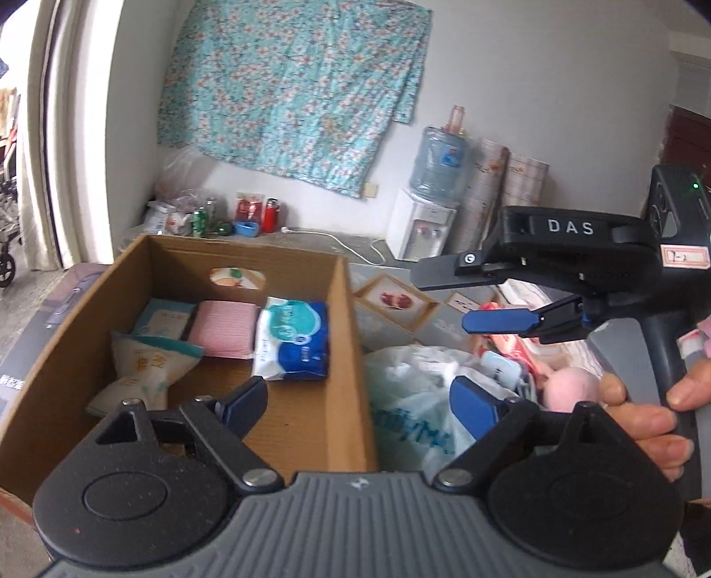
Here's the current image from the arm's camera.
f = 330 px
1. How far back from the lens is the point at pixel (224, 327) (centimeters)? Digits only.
40.3
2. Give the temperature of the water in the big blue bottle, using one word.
Unknown
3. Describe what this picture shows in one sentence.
A black gripper held by a hand is in front of an open cardboard box with several packages inside, with more items beside it and a water dispenser near the back wall.
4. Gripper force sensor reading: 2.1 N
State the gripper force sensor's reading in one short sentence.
The gripper force sensor reads 2.1 N.
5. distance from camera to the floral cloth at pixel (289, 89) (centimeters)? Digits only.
144.5
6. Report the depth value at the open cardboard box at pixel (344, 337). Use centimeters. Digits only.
33.3
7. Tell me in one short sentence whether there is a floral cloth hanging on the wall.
Yes, a floral cloth is hanging on the wall.
